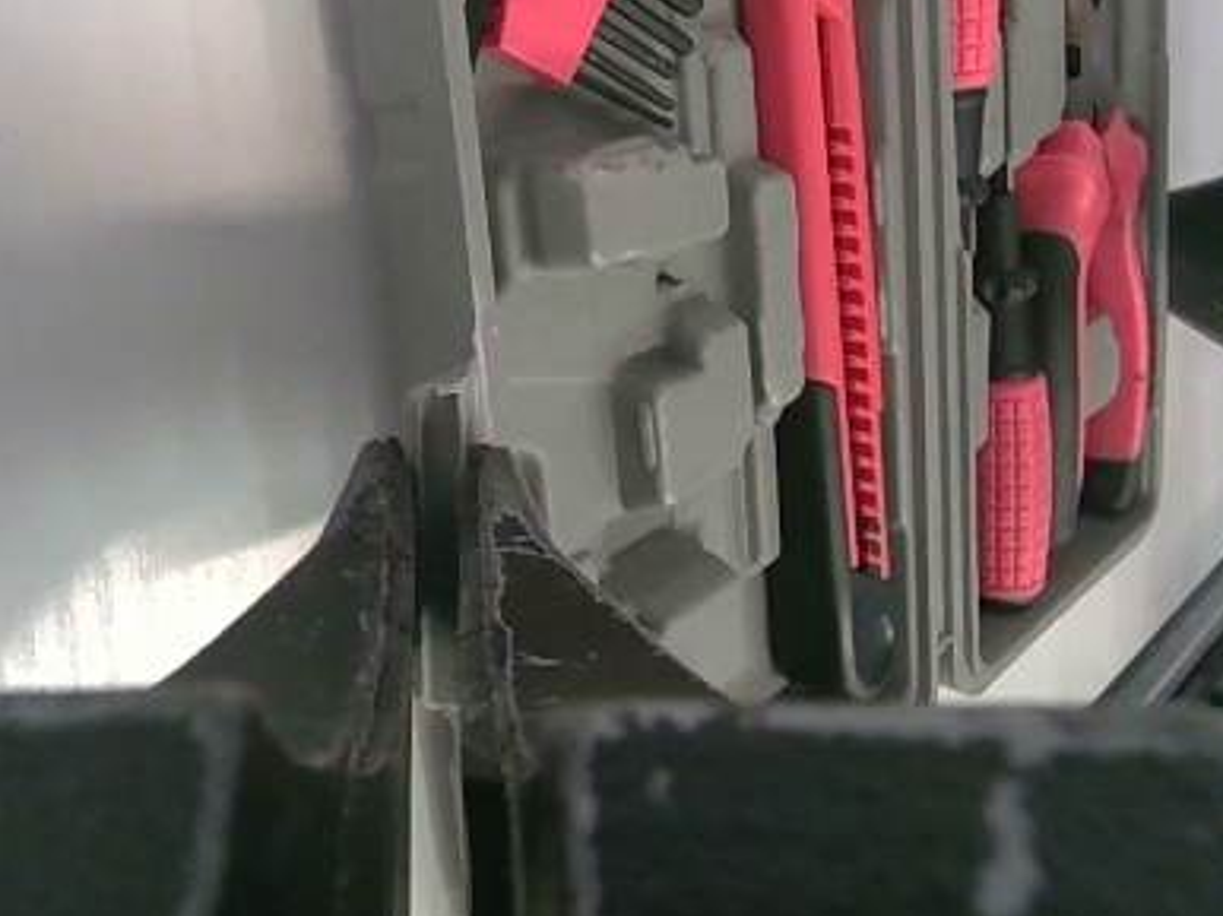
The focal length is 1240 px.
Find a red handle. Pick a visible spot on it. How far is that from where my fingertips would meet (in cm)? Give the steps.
Where the fingertips would meet: pixel (440, 482), depth ≈ 14.9 cm
Red handle: pixel (1015, 461), depth ≈ 26.9 cm
Forward = object depth − fingertip depth = 26.9 − 14.9 = 12.0 cm
Right of the fingertips ≈ 12.4 cm
Down from the fingertips ≈ 1.1 cm
Distance = √(forward² + right² + down²) = √(12.0² + 12.4² + 1.1²) = 17.3 cm
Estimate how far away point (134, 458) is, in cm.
14.3
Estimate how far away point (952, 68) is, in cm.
23.7
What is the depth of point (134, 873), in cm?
3.6
